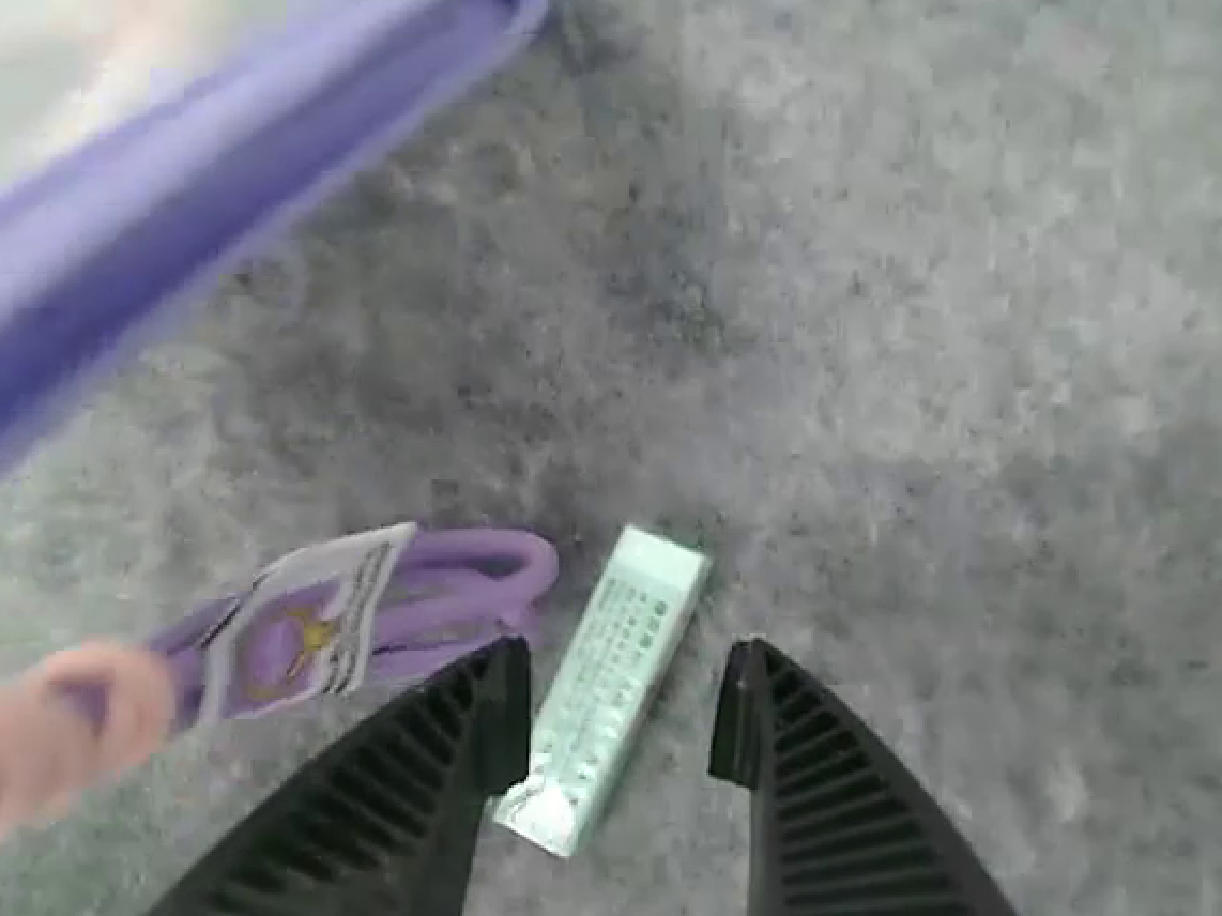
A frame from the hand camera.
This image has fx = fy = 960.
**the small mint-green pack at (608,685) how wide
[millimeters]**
17mm

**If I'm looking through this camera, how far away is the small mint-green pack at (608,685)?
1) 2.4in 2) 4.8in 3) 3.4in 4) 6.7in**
4) 6.7in

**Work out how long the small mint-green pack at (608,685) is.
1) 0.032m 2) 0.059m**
2) 0.059m

